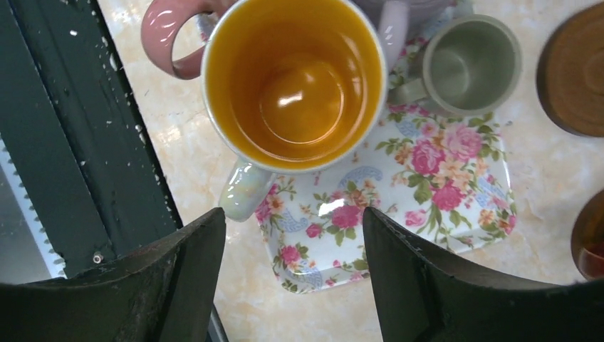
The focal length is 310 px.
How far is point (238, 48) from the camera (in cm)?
15.4
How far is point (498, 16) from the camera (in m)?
0.254
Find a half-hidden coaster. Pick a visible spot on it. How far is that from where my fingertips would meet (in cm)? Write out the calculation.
Where the fingertips would meet: pixel (293, 215), depth ≈ 14.9 cm
Half-hidden coaster: pixel (571, 63), depth ≈ 25.0 cm
Ahead = object depth - fingertip depth = 25.0 - 14.9 = 10.1 cm
Right of the fingertips ≈ 22.5 cm
Down from the fingertips ≈ -11.0 cm
Distance = sqrt(ahead^2 + right^2 + down^2) = sqrt(10.1^2 + 22.5^2 + (-11.0)^2) = 27.0 cm
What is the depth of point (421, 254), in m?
0.090
